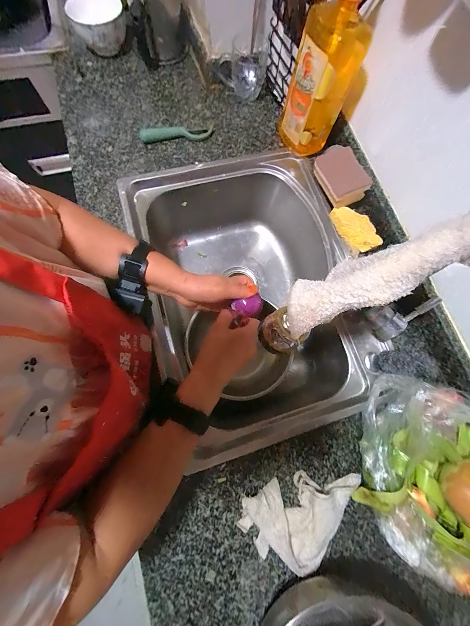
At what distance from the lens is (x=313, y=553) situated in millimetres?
341

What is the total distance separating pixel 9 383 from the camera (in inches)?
6.62

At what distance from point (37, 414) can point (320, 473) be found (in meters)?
0.40

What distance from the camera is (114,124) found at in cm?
52.6

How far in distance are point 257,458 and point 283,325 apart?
0.26m

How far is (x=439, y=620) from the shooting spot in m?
0.34

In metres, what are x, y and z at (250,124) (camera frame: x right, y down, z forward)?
(0.036, -0.443, 0.556)

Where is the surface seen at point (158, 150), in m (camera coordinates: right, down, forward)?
(-0.167, -0.353, 0.517)

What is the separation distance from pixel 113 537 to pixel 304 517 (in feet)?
0.91

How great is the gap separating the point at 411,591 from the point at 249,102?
37.89 inches

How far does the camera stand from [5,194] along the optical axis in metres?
0.24

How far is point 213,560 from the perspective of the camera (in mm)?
346

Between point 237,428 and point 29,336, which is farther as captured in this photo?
point 237,428

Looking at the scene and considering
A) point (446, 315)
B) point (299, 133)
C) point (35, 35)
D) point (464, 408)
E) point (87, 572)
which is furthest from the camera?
point (35, 35)

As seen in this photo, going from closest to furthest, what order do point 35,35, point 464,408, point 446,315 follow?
point 464,408 → point 446,315 → point 35,35

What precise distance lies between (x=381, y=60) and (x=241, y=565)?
2.806 ft

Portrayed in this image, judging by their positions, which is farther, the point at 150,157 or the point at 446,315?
the point at 150,157

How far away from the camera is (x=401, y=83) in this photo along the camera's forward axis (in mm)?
419

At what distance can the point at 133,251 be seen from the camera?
1.109 ft

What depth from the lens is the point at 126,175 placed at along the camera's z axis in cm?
49.4

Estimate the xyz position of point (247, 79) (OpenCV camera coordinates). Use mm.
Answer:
(29, -516, 523)

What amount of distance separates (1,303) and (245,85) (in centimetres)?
64.9

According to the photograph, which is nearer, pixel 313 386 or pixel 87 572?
pixel 87 572
